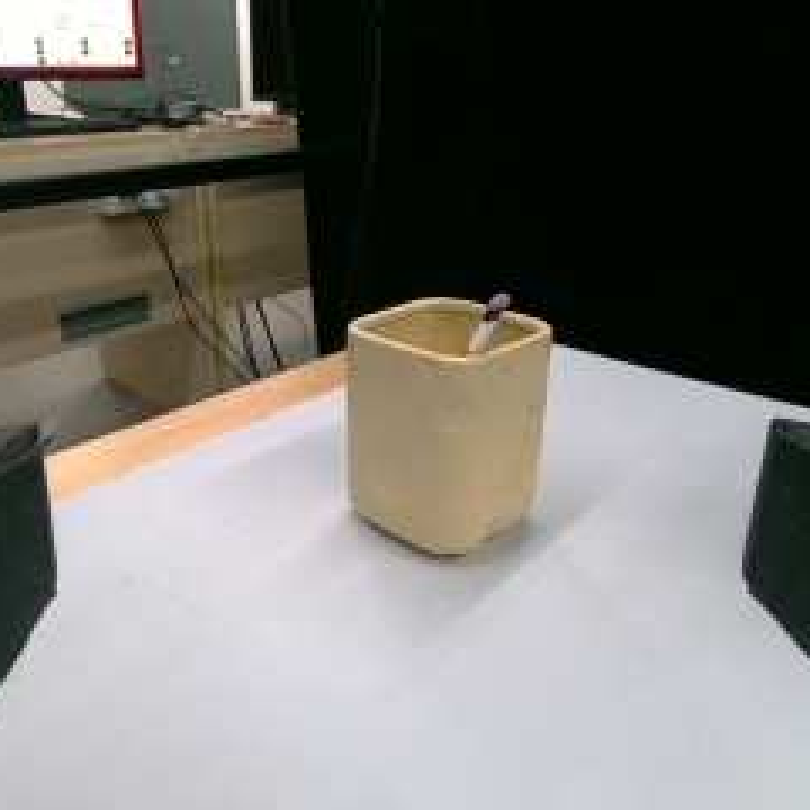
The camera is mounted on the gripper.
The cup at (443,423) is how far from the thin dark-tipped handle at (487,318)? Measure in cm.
5.1cm.
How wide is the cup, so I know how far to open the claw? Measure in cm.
9.5cm.
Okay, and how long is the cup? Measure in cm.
13.8cm.
